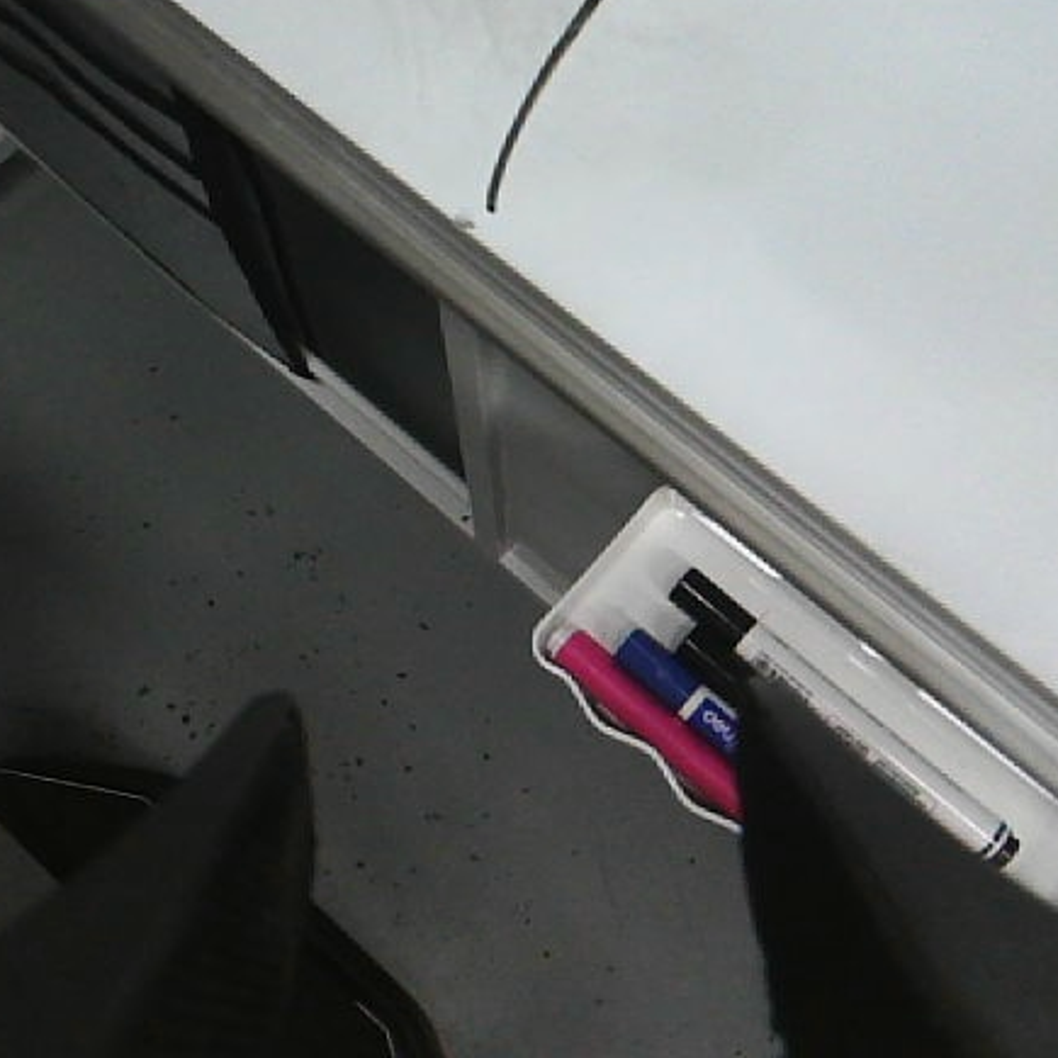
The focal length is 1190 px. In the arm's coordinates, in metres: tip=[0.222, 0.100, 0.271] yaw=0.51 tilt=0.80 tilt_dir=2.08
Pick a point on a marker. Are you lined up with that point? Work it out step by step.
Marker: pixel (645, 657)
Spot straight below the gripper: (534, 988)
Error right in the picture ~ 0.043 m
Error up in the picture ~ 0.094 m
Picture right, in the arm's axes = (cos(yaw), sin(yaw)) = (cos(0.51), sin(0.51)) = (0.873, 0.488)
Picture up, in the arm's axes = (-sin(yaw), cos(yaw)) = (-0.488, 0.873)
Move = error right * picture right + error up * picture up = 0.043 * (0.873, 0.488) + 0.094 * (-0.488, 0.873) = (-0.008, 0.103) m
Goal = tip + move = (0.222, 0.100) + (-0.008, 0.103) = (0.214, 0.203) m
Distance to move = sqrt((-0.008)**2 + 0.103**2) = 0.103 m
Lined up (within 0.02 m)? 0.103 >= 0.02, so no
